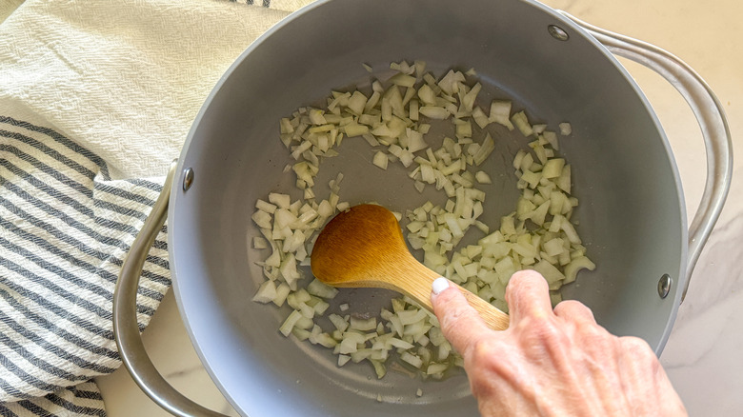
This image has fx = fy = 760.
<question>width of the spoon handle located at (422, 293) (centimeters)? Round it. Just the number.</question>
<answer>2</answer>
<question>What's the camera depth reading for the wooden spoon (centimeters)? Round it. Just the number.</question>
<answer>46</answer>
